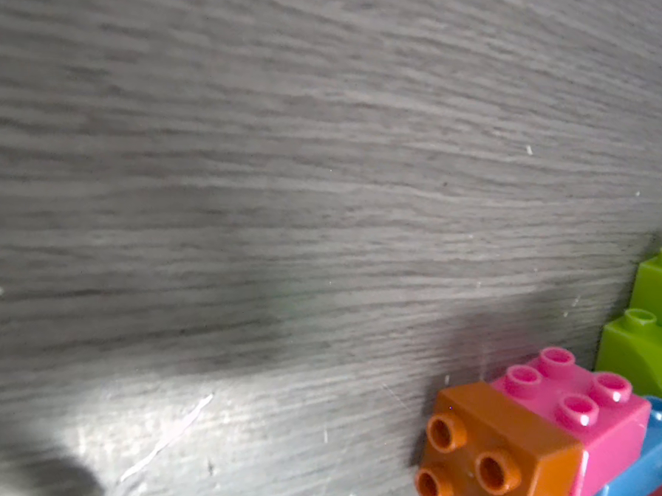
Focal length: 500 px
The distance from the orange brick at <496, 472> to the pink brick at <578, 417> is 24 mm.
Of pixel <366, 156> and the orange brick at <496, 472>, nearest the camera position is pixel <366, 156>.
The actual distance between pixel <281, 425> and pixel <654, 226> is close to 156 mm.
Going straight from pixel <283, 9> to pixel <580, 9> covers 86 mm.
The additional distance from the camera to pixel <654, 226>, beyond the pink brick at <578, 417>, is 65 mm.
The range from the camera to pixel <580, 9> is 136 mm.
